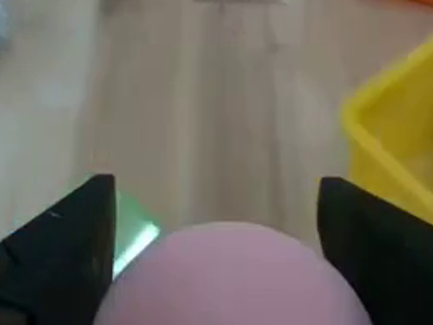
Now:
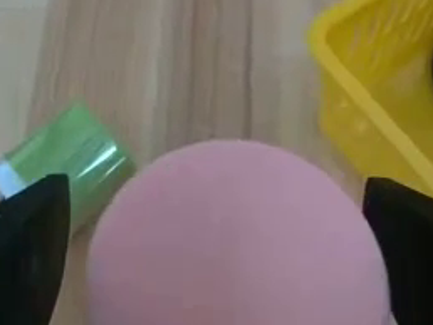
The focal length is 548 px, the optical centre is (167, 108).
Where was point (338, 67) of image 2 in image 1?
[371, 143]
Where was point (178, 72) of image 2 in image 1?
[209, 162]
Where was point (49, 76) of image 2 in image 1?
[86, 168]
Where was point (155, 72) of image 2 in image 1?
[187, 163]
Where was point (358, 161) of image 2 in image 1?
hidden
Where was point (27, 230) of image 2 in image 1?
on the gripper
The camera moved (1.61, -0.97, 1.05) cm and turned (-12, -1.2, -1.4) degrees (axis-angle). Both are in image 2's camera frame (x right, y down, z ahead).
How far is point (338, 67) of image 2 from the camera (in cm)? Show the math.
In image 1: (371, 143)
Lens distortion: small
With the camera's turn undone = (371, 143) rotated by (12, 1.2, 1.4) degrees = (386, 33)
Disparity in x = 386 - 338 = 48 px
Pixels from centre = 386 - 167 = 219 px
Depth = (focal length * move right - pixels from centre * move ahead) / disparity = (548 * 1.61 - 219 * 1.05) / 48 = (882.28 - 229.95) / 48 = 652.33 / 48 = 13.6 cm
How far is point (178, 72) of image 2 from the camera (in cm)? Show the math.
In image 1: (209, 162)
Lens distortion: small
With the camera's turn undone = (209, 162) rotated by (12, 1.2, 1.4) degrees = (221, 48)
Disparity in x = 221 - 178 = 43 px
Pixels from centre = 221 - 167 = 54 px
Depth = (focal length * move right - pixels from centre * move ahead) / disparity = (548 * 1.61 - 54 * 1.05) / 43 = (882.28 - 56.7) / 43 = 825.58 / 43 = 19.2 cm
